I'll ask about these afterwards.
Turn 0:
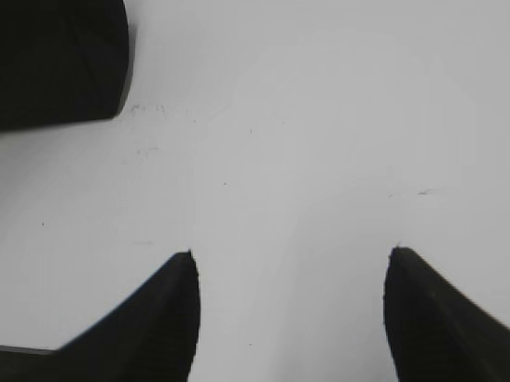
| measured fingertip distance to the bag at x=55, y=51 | 36 cm. |
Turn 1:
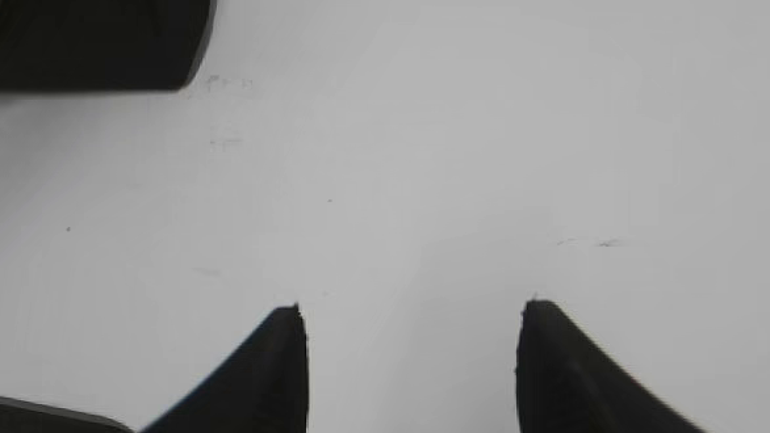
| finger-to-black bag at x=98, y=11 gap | 37 cm. |
